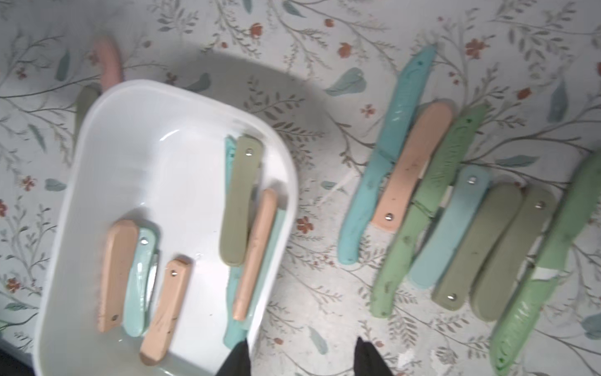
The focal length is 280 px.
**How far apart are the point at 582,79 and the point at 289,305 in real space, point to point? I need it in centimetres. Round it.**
28

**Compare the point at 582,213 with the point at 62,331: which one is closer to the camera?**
point at 582,213

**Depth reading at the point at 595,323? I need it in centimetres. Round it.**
20

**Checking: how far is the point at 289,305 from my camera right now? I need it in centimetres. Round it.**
24

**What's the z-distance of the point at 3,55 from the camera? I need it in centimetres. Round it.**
30

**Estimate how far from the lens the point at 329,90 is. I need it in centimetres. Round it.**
23

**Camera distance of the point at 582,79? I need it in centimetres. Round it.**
20

